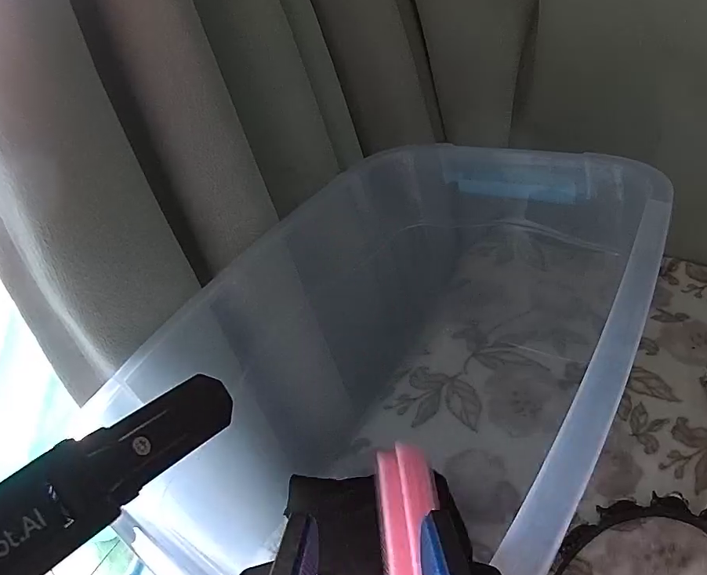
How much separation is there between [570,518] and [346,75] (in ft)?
1.276

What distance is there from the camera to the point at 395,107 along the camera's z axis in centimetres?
41.4

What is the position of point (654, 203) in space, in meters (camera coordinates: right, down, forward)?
(0.145, -0.049, 0.201)

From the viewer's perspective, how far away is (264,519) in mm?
287

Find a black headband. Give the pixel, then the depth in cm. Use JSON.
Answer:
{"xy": [654, 537], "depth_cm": 21.0}

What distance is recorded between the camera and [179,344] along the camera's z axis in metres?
0.234

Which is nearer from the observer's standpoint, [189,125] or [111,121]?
[111,121]

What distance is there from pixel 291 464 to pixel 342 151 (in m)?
0.252

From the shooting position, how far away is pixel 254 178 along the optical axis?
0.898 ft

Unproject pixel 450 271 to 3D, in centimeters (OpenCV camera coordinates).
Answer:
(7.5, -1.4, 37.5)

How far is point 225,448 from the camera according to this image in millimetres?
259

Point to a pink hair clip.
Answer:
[405, 552]

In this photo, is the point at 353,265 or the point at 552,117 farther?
the point at 552,117

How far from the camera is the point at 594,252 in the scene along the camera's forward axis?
0.286 m

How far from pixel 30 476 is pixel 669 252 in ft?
1.570

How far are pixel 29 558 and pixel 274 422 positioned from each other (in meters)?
0.229

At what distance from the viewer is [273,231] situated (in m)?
0.285

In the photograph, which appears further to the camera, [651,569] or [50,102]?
[651,569]

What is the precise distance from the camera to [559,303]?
1.123 feet

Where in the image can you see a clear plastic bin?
(614,395)
